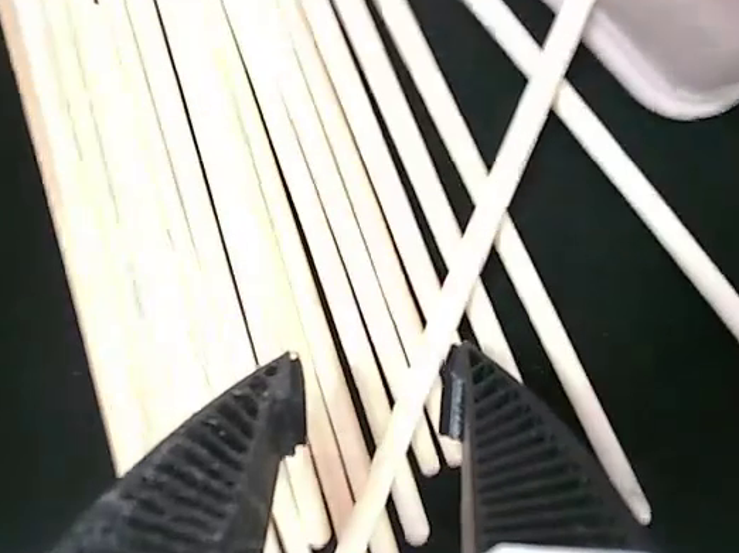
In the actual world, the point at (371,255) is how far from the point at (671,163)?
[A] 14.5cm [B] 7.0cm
[B] 7.0cm

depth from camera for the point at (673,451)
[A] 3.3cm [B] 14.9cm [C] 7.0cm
[B] 14.9cm

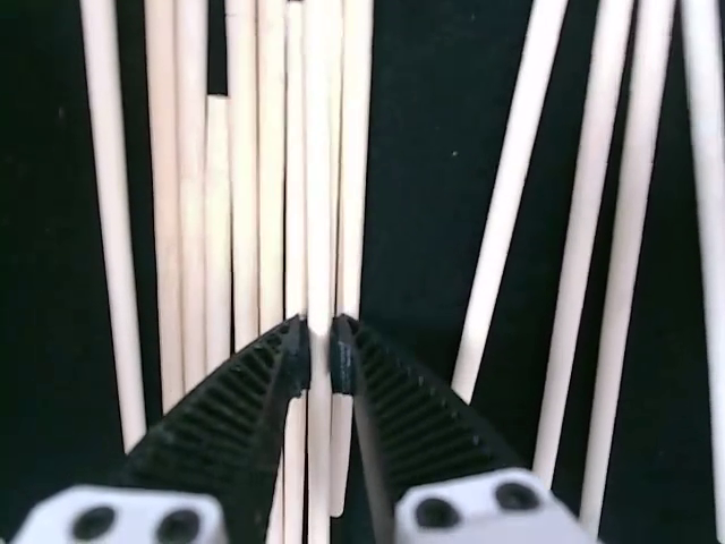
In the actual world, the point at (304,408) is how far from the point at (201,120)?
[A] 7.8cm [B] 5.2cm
[A] 7.8cm

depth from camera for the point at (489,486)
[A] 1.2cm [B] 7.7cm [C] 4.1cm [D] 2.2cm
[B] 7.7cm

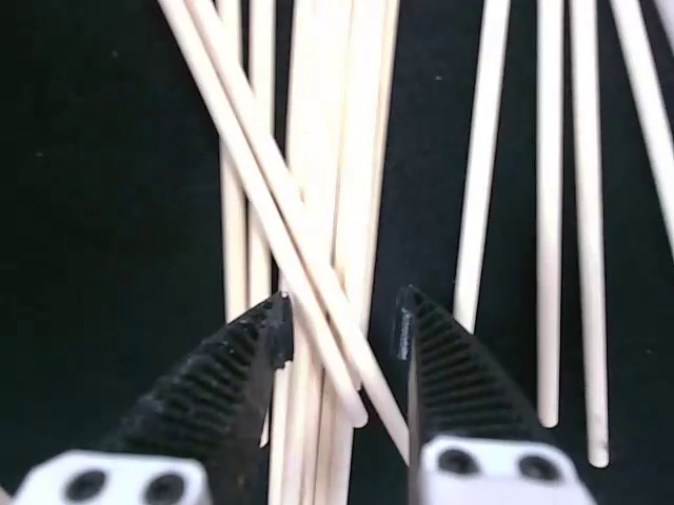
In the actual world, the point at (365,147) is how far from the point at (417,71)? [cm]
2.4cm.

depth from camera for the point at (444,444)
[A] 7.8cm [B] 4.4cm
[A] 7.8cm

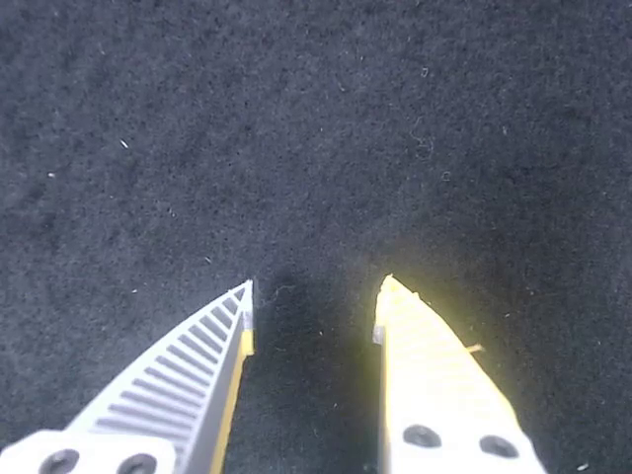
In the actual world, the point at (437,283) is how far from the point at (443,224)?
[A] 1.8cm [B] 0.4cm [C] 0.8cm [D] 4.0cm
[A] 1.8cm

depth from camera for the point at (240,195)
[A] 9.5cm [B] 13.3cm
[B] 13.3cm

